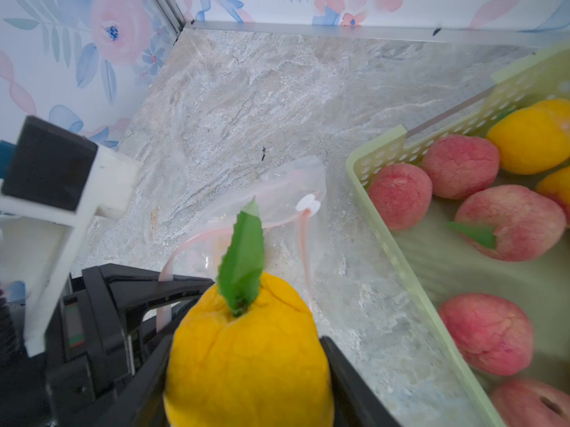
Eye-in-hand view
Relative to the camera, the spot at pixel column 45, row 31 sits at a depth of 37 cm.
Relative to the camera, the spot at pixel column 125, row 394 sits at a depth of 6 cm.
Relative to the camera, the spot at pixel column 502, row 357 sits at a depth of 22 cm.
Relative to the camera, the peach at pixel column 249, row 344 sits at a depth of 7 cm.
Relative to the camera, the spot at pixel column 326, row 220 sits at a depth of 33 cm.
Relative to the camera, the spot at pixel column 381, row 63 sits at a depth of 38 cm.
